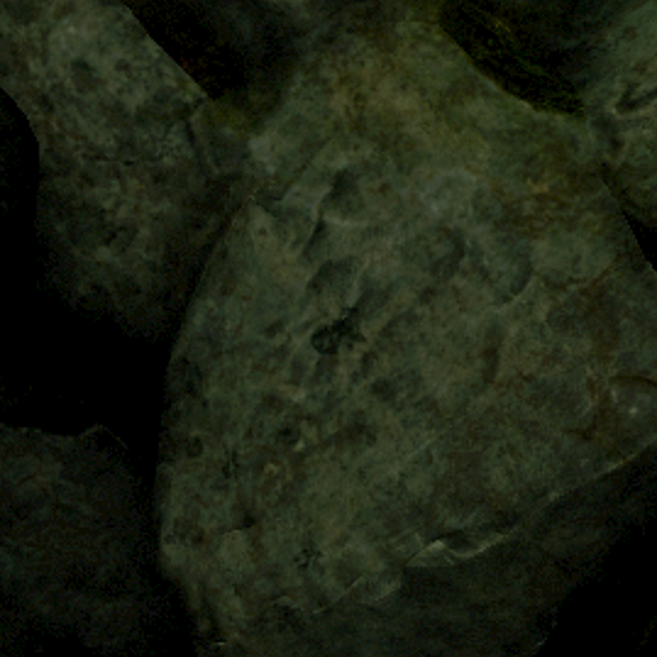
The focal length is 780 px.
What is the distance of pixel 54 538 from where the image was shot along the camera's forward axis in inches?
95.2

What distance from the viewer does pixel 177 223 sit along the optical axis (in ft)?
7.00

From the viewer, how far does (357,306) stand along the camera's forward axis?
6.23 feet

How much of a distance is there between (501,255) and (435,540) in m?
0.65

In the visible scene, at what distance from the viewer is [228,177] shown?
2.02 m

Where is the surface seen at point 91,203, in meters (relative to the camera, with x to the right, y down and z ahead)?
(-0.64, -0.35, 2.16)

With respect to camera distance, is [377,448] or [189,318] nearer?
[377,448]

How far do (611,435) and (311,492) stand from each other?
2.45 ft

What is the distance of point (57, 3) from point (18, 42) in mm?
151

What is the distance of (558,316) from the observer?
1663mm

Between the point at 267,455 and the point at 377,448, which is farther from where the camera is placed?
the point at 267,455

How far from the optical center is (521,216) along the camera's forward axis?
5.60ft

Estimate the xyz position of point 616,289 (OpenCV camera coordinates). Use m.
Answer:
(0.61, -0.09, 1.62)

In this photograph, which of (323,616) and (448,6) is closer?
(448,6)

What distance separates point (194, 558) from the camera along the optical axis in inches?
87.0

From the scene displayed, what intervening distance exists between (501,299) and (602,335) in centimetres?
23

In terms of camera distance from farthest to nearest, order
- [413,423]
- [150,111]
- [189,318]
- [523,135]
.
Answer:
1. [189,318]
2. [150,111]
3. [413,423]
4. [523,135]

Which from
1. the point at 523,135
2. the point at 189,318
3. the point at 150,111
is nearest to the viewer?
the point at 523,135

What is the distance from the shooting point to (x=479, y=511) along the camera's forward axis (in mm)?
1787

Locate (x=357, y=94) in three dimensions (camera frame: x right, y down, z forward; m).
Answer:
(0.08, -0.59, 1.89)

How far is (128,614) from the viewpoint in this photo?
246 cm

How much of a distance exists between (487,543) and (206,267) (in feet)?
3.21

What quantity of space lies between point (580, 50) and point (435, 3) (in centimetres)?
38
